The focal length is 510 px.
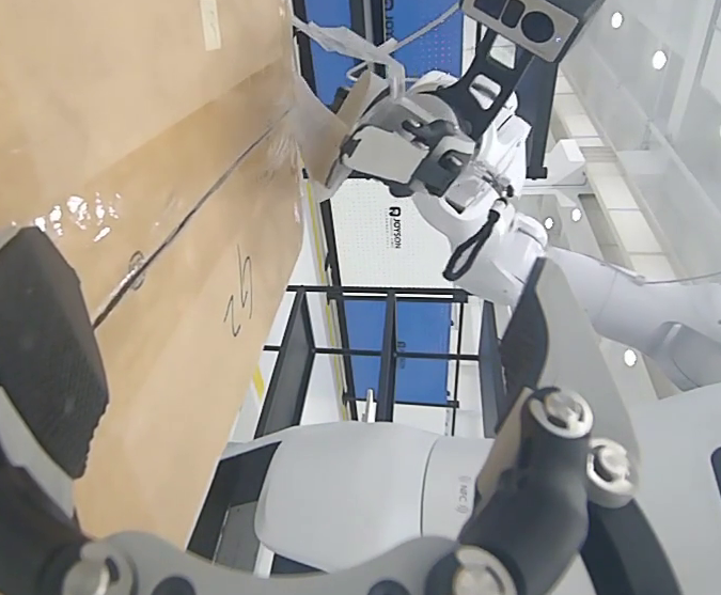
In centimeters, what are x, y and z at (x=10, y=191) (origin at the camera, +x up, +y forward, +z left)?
(2.2, 9.6, 7.3)

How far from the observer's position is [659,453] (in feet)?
1.654

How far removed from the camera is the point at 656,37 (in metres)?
5.378

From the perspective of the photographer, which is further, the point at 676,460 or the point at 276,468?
the point at 276,468

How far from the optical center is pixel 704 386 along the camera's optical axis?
55.8 centimetres

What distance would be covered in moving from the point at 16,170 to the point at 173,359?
0.096 metres

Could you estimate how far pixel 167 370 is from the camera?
0.174m

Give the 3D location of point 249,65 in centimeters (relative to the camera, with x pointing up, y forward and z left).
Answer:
(11.6, 24.3, 5.5)

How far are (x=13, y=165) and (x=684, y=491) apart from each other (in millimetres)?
542

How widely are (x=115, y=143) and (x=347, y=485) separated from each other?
520mm

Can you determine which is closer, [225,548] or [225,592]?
[225,592]

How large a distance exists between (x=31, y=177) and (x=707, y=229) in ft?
20.621

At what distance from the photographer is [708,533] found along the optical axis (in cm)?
44.3

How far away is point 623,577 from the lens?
7.8cm

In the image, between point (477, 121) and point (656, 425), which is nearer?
point (477, 121)

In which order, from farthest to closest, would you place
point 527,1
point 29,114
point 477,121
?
1. point 477,121
2. point 527,1
3. point 29,114

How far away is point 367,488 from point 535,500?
1.761 feet

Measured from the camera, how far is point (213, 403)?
21.9cm

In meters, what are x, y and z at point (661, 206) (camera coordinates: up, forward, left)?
(0.916, 5.442, -3.002)

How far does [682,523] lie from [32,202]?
52.4cm

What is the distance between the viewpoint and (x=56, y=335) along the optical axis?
0.091 meters

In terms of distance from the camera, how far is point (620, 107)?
5.764m

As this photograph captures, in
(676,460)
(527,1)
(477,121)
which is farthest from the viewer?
(676,460)
